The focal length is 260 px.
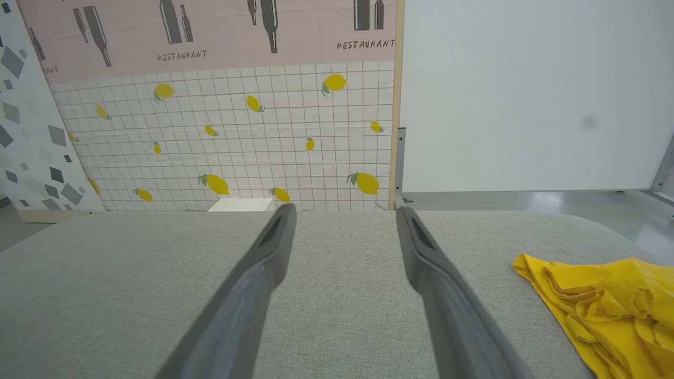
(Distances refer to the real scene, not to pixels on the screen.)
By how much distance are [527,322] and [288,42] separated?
0.88 m

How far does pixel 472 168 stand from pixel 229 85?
1.00 metres

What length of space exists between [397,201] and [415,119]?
0.35 meters

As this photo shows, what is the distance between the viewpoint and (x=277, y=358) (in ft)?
0.75

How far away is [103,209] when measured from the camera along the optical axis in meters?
1.14

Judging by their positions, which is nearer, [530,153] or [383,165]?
[383,165]

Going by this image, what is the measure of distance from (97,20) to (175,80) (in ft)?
1.00

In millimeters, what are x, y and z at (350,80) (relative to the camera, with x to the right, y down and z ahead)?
(42, -348, 833)

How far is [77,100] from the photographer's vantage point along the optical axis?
921 mm

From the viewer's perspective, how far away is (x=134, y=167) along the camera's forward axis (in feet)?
3.37

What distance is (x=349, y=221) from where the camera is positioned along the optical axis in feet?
1.45

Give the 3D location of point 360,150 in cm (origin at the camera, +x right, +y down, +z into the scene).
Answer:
(8.5, -13.6, 92.5)

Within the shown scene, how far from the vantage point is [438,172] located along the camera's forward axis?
44.00 inches

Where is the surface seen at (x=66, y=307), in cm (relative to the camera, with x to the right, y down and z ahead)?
(-31.8, 13.9, 28.6)

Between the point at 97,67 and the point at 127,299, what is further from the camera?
the point at 97,67

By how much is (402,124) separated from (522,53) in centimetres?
47.6

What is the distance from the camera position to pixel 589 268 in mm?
273

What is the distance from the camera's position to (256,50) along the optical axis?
816mm

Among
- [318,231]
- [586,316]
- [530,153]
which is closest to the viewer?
[586,316]

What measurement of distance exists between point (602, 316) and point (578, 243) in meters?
0.18

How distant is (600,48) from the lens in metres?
0.87

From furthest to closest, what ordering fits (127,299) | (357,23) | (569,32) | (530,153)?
(530,153) → (569,32) → (357,23) → (127,299)

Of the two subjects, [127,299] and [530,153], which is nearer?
[127,299]
